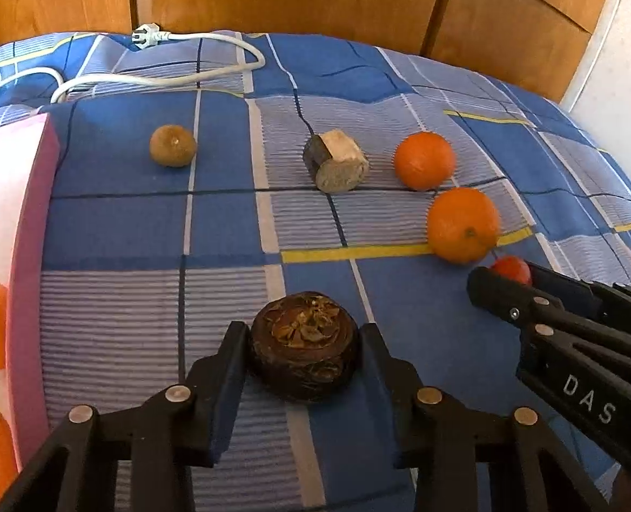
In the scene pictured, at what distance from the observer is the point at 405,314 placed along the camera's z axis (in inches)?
5.72

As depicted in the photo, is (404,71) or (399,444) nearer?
(399,444)

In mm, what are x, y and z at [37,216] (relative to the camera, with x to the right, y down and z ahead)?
(-137, -18, 121)

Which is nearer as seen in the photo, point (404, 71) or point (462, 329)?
point (462, 329)

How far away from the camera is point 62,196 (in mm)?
148

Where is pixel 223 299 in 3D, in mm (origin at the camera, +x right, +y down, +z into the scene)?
(-38, 19, 135)

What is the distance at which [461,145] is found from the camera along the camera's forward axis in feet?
0.754

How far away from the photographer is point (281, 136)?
0.209m

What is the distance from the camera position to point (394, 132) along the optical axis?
0.759 ft

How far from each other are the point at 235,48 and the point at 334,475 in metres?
0.346

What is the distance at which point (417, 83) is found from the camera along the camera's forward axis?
1.003 feet

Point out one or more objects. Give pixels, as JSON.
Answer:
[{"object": "white power cable", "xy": [173, 81]}]

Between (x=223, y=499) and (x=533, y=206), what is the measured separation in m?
0.271

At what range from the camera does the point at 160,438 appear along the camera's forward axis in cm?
6.0

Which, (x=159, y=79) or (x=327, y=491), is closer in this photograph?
(x=327, y=491)

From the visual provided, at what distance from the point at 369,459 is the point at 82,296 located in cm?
13.5

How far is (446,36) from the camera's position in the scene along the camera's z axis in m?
0.375

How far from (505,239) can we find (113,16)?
45.0cm
